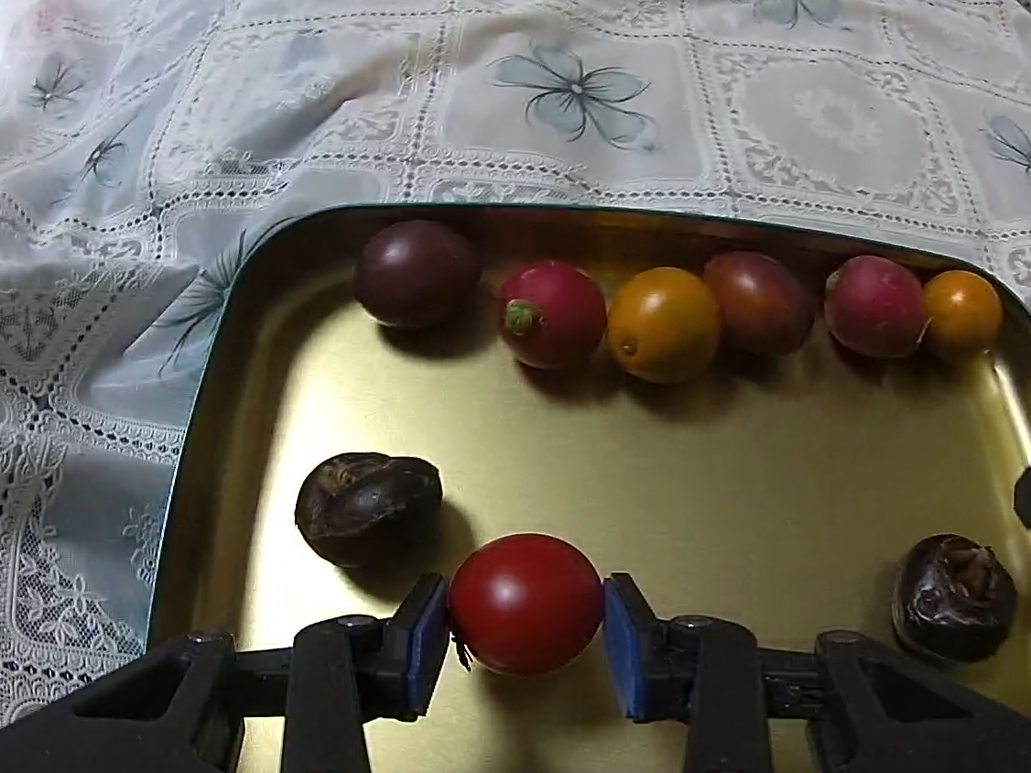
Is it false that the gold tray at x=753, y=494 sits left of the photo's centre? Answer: Yes.
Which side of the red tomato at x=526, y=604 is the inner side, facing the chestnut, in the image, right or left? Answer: Left.
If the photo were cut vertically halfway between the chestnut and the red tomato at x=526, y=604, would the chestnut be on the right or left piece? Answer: Left.
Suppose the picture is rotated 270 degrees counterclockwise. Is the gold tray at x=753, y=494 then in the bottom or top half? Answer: Bottom.
